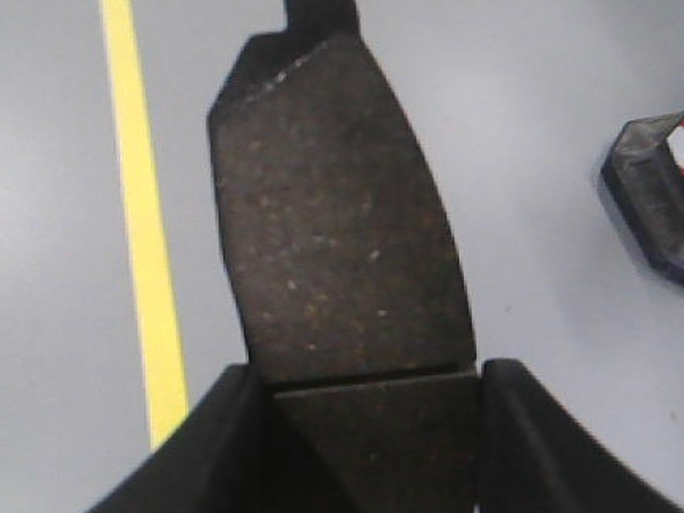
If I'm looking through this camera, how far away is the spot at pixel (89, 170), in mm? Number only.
1296

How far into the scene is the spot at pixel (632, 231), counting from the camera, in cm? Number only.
133.4

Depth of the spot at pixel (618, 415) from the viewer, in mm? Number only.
1156

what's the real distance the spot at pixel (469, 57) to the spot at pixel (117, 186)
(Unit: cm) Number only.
72.2

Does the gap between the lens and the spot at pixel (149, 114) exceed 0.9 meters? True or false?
True

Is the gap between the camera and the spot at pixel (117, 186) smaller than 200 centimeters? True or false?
True

